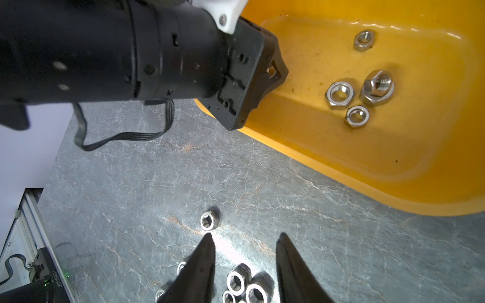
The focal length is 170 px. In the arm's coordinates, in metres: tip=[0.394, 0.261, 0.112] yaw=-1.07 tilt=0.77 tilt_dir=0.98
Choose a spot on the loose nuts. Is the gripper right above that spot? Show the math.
Loose nuts: at (236, 280)
Spot straight below the gripper: (281, 216)
Gap right in the picture ≈ -0.054 m
Gap up in the picture ≈ -0.067 m
Picture right, in the arm's axes = (cos(yaw), sin(yaw)) = (cos(-1.07), sin(-1.07)) = (0.480, -0.877)
Picture up, in the arm's axes = (-sin(yaw), cos(yaw)) = (0.877, 0.480)
Move = gap right · picture right + gap up · picture up = -0.054 · (0.480, -0.877) + (-0.067) · (0.877, 0.480) = (-0.085, 0.015) m
Goal = tip + move = (0.394, 0.261) + (-0.085, 0.015) = (0.309, 0.276) m
Distance to move = √((-0.085)² + 0.015²) = 0.086 m
Lined up (within 0.02 m)? 0.086 ≥ 0.02, so no
